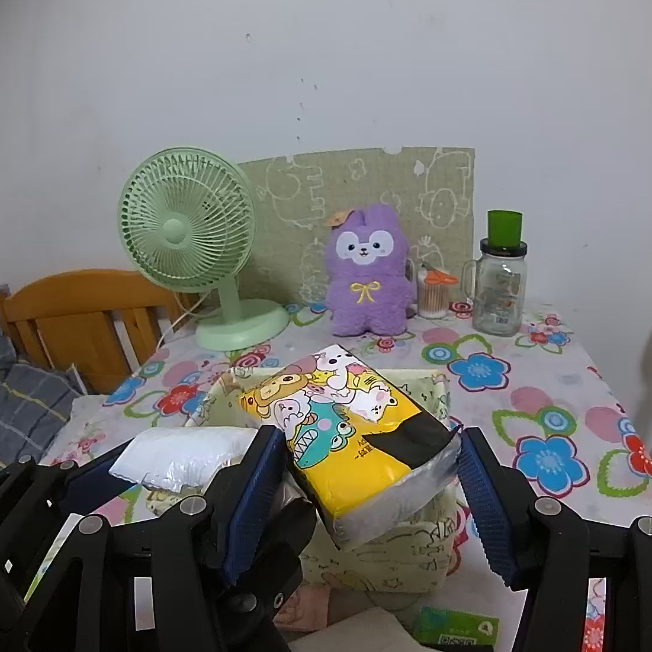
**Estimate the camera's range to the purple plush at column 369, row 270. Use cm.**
54.1 cm

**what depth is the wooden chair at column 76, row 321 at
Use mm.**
754 mm

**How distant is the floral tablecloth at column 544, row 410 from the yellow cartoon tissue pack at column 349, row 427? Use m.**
0.348 m

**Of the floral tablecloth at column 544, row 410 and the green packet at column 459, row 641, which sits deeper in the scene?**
the floral tablecloth

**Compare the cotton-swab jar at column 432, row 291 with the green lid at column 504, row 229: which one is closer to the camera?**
the green lid

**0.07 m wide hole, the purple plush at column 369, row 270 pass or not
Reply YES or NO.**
NO

